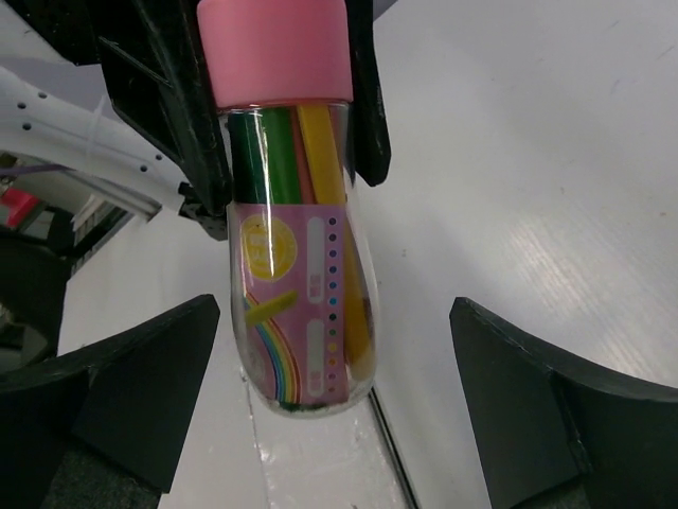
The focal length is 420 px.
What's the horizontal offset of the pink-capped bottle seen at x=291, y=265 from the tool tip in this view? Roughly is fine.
0.01 meters left
